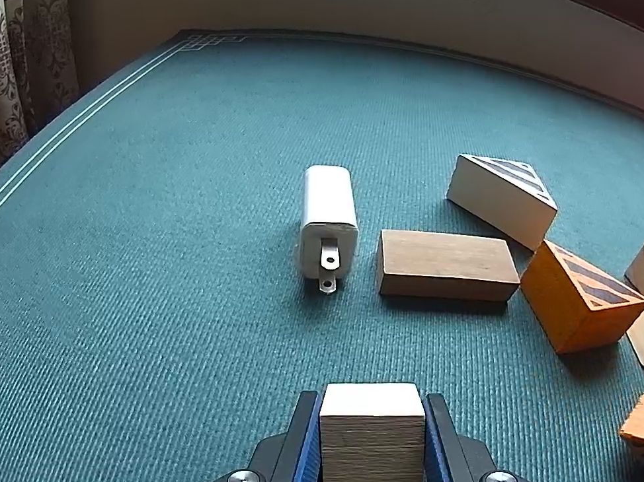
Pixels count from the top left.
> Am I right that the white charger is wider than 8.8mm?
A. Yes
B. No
A. Yes
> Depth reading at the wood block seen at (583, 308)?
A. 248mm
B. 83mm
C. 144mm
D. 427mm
C. 144mm
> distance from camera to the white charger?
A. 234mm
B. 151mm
B. 151mm
